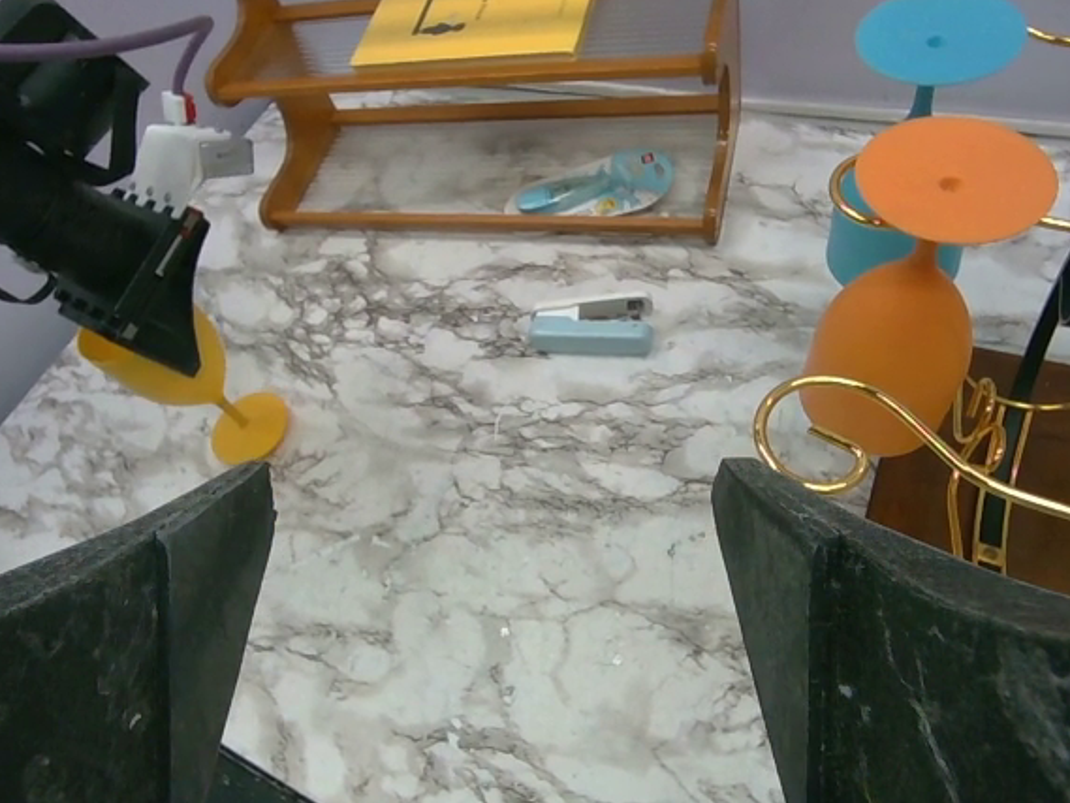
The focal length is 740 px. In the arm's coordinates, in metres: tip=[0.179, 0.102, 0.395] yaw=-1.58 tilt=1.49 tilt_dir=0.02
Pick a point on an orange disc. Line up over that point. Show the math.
Orange disc: at (961, 181)
Where the gripper would land: (669, 750)
Gap right in the picture ≈ 0.164 m
Gap up in the picture ≈ 0.166 m
Picture right, in the arm's axes = (cos(yaw), sin(yaw)) = (cos(-1.58), sin(-1.58)) = (-0.009, -1.000)
Picture up, in the arm's axes = (-sin(yaw), cos(yaw)) = (1.000, -0.009)
Move = gap right · picture right + gap up · picture up = 0.164 · (-0.009, -1.000) + 0.166 · (1.000, -0.009) = (0.165, -0.165) m
Target = tip + move = (0.179, 0.102) + (0.165, -0.165) = (0.344, -0.063) m
Distance to move = √(0.165² + (-0.165)²) = 0.233 m
Lined up to begin with (within 0.02 m)? 0.233 ≥ 0.02, so no
